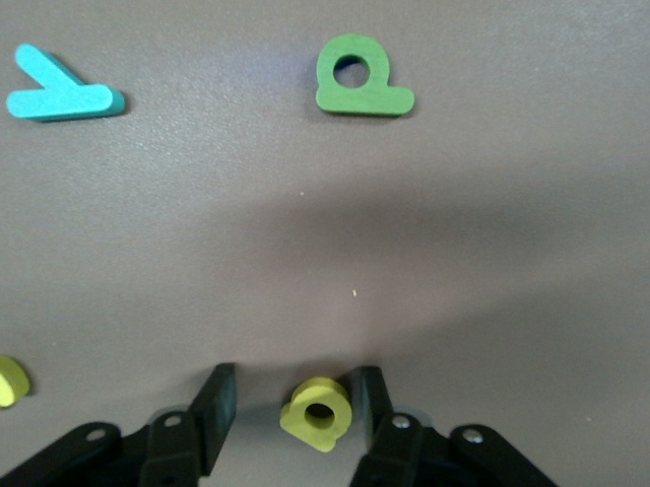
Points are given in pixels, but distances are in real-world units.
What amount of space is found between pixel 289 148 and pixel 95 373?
0.380 ft

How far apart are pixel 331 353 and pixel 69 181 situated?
115mm

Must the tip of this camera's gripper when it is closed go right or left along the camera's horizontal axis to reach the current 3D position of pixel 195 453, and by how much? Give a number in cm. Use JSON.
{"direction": "left", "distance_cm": 2.3}

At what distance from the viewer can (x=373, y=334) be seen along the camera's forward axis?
0.493ft

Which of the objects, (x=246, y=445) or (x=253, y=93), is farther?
(x=246, y=445)

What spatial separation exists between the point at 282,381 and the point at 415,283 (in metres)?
0.064

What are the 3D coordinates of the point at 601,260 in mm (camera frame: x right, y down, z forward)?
(102, 6, 145)

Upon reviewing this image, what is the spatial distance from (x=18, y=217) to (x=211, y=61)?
91 millimetres

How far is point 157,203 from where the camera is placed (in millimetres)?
142

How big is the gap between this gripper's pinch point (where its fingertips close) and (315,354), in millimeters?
22

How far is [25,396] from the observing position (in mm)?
155

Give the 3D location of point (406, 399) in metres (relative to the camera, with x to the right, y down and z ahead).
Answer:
(0.031, 0.061, 0.155)

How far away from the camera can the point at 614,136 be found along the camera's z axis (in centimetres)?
13.8

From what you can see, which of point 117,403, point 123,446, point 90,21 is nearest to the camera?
point 123,446

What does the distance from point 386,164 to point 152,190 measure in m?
0.084

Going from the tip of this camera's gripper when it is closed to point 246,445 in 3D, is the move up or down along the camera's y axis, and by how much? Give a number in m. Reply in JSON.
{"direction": "down", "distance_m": 0.022}

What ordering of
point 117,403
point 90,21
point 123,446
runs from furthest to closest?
point 117,403 → point 90,21 → point 123,446

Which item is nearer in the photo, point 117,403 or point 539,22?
point 539,22

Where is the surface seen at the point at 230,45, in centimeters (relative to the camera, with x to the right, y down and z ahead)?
(-3.3, -6.8, 13.3)

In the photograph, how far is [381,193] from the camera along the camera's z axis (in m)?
0.141

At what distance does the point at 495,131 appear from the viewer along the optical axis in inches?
5.42

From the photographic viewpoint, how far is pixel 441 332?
0.492ft

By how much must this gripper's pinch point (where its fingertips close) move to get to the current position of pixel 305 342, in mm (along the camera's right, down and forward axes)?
(2, -22, -13)

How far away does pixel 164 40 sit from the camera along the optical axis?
0.132 m

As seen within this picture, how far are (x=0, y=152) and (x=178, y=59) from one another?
72mm

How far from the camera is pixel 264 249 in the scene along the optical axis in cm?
14.5

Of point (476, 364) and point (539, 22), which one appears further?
point (476, 364)
